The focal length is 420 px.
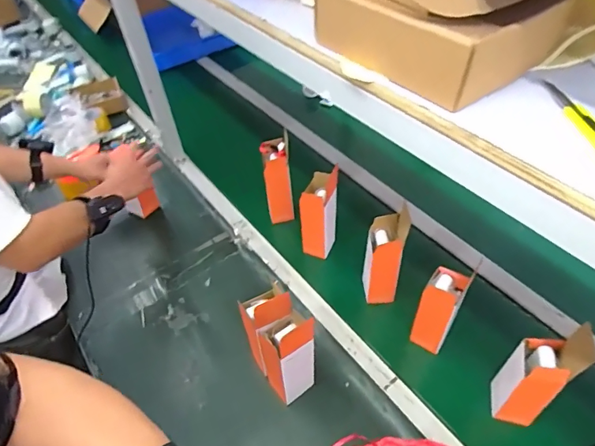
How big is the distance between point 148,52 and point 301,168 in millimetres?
557

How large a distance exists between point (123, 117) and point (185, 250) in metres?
0.624

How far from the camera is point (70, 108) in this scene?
1.246 meters

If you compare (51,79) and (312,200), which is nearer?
(312,200)

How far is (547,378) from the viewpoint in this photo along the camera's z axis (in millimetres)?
598

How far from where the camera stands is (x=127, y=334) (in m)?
0.866

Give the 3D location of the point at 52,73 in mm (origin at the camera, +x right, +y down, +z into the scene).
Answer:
(-915, -559, 1561)

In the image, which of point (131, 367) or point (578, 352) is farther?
point (131, 367)

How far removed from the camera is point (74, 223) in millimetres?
725

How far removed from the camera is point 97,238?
104.9cm

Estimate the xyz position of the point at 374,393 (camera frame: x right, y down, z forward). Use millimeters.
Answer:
(137, 302, 758)

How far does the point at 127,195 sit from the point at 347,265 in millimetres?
518

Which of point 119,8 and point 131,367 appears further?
point 119,8

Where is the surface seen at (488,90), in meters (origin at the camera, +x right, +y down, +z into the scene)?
(0.189, -0.131, 0.419)

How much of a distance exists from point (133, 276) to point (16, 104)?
893 millimetres

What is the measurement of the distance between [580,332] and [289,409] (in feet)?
1.567

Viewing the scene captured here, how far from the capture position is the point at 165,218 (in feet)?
3.543

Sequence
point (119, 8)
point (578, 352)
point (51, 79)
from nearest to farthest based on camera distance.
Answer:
1. point (578, 352)
2. point (119, 8)
3. point (51, 79)

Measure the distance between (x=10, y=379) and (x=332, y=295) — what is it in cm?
76.6

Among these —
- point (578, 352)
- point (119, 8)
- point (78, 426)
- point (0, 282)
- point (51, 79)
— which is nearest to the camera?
point (78, 426)

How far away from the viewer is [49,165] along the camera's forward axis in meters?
0.992

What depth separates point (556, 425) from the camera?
786 mm

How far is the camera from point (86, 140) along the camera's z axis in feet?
4.029
